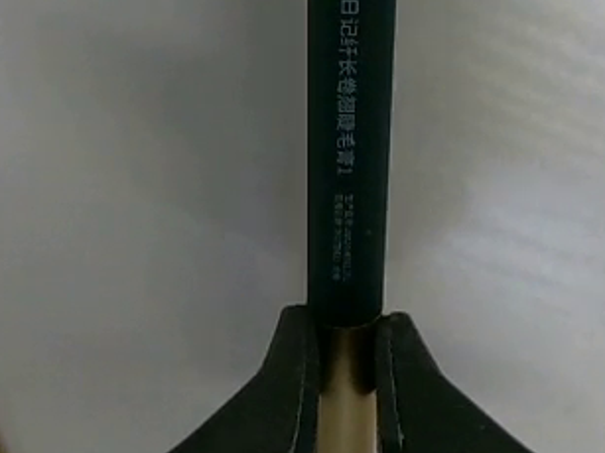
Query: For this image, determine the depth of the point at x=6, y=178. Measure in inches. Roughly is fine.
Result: 6 inches
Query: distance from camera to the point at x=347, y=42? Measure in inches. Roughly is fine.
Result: 4 inches
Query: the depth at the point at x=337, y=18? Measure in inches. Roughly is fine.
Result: 4 inches
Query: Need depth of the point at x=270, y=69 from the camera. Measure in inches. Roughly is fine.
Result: 6 inches
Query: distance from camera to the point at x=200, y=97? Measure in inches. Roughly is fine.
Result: 6 inches
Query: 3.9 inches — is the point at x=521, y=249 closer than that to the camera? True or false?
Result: false
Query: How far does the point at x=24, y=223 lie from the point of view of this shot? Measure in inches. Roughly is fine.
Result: 7 inches
